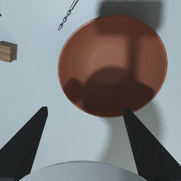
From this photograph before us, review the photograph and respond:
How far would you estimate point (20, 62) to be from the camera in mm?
292

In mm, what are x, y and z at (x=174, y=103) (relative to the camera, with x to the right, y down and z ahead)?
(170, 26, 325)

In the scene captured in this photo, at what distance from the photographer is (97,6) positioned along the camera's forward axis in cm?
24.7

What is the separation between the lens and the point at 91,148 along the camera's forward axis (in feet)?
1.276

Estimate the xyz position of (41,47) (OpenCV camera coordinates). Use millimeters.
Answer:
(-87, -75, 279)

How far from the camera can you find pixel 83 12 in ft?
0.824

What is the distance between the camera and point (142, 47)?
0.258m

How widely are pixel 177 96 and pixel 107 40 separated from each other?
178 millimetres

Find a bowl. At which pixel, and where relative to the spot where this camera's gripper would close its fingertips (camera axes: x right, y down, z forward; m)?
[112, 65], offset (0.044, -0.065, 0.128)

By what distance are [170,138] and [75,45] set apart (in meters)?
0.301

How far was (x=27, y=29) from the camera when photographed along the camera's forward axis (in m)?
0.265

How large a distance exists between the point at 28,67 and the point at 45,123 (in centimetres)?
13.4

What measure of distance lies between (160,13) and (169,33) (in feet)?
0.121

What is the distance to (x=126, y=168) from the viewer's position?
1.374 feet

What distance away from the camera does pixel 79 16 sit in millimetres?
254

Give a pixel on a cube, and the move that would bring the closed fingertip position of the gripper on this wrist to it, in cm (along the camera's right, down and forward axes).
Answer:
(5, 51), offset (-13.4, -8.4, 9.8)
